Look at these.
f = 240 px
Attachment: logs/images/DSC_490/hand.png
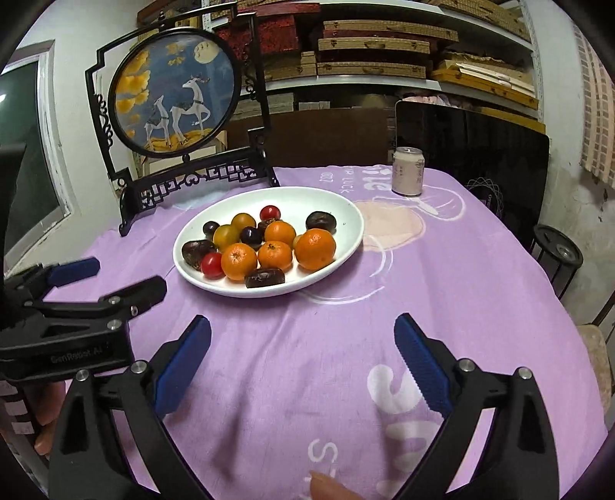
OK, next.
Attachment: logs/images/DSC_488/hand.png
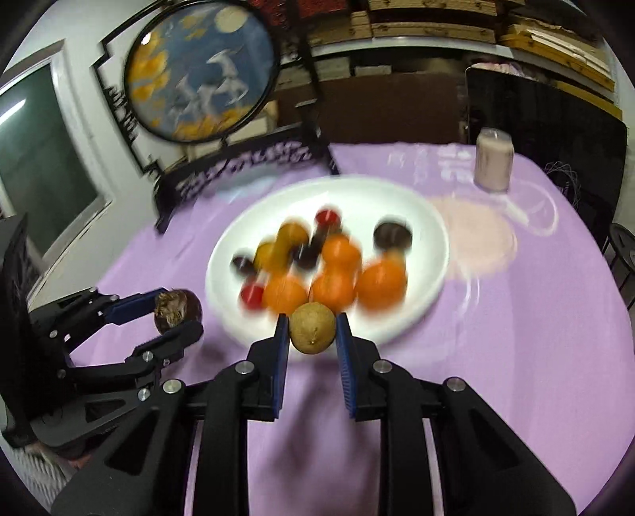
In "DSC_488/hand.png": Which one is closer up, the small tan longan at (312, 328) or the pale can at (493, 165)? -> the small tan longan
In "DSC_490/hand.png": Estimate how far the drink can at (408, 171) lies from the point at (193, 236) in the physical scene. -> approx. 390 mm
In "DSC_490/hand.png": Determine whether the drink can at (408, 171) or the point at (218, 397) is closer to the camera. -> the point at (218, 397)
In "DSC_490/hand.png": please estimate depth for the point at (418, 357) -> approx. 85 mm
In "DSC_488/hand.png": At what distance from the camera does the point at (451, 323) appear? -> approx. 182 mm
